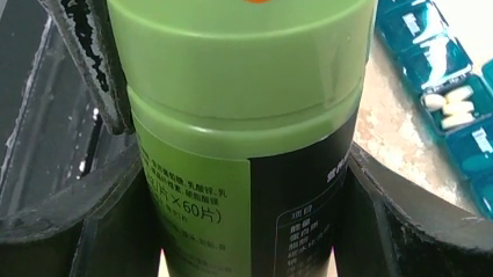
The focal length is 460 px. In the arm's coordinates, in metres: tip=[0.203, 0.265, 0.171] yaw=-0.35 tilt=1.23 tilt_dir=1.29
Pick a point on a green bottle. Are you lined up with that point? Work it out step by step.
Green bottle: at (238, 89)
Going straight down, the gripper lands at: (248, 139)
Error right in the image ≈ 0.014 m (as if seen from straight overhead; perspective puts the point's pixel left of the landing spot)
Error up in the image ≈ -0.011 m (as if seen from straight overhead; perspective puts the point's pixel above the landing spot)
Image right, in the arm's axes = (cos(yaw), sin(yaw)) = (cos(-0.35), sin(-0.35)) = (0.939, -0.343)
Image up, in the arm's axes = (-sin(yaw), cos(yaw)) = (0.343, 0.939)
Move = error right * image right + error up * image up = 0.014 * (0.939, -0.343) + (-0.011) * (0.343, 0.939) = (0.009, -0.015) m
New position = tip + move = (0.203, 0.265) + (0.009, -0.015) = (0.212, 0.250) m
Length of the move = sqrt(0.009^2 + (-0.015)^2) = 0.017 m
Lined up (within 0.02 m)? 0.017 < 0.02, so yes
